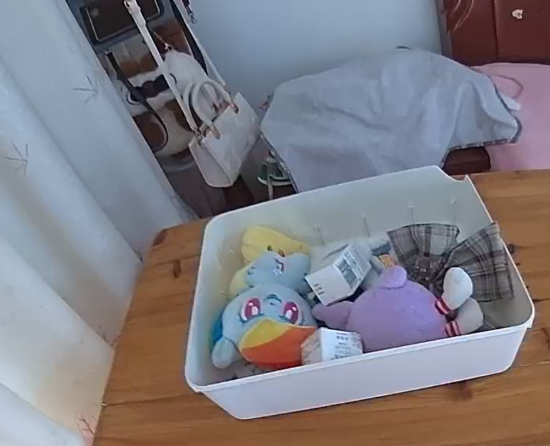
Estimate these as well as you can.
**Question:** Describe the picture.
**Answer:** A white bin holding plush toys, small boxes and a plaid bow sits on a wooden table, with a white handbag hanging and a grey cloth draped in the background.

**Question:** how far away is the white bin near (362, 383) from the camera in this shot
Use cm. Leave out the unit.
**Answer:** 36.3

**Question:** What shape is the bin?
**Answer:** The bin is roughly rectangular with rounded corners and an open top.

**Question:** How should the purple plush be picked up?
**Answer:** Grip its soft body gently from above.

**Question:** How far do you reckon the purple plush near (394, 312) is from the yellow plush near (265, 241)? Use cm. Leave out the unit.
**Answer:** 20.1

